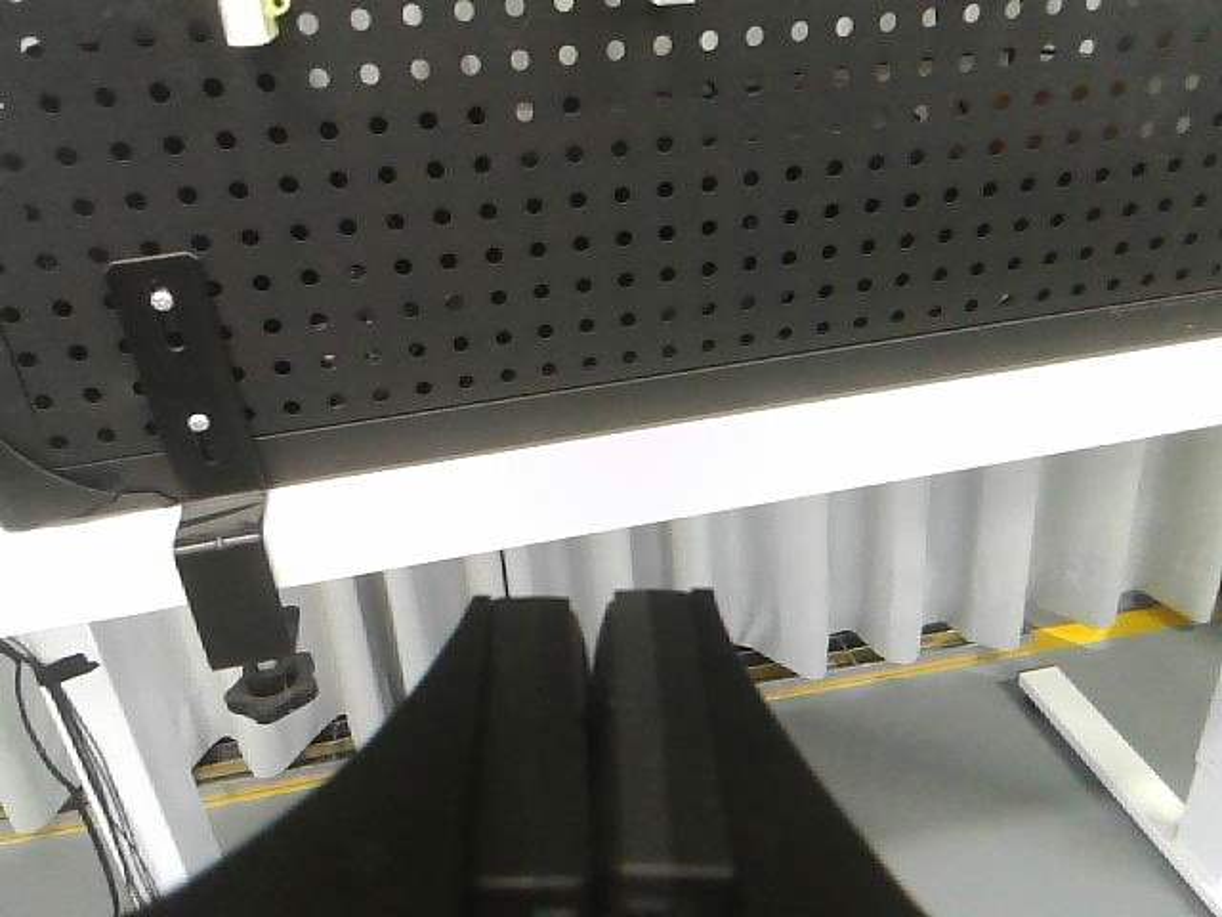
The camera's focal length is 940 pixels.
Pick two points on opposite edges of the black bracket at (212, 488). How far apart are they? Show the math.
Physical size ≈ 18.3 cm
Opposite edges: (153, 259), (272, 719)
Apparent size = √((272 - 153)² + (719 - 259)²) = 475 px
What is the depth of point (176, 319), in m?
0.325
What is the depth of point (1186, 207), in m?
0.390
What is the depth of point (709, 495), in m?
0.371
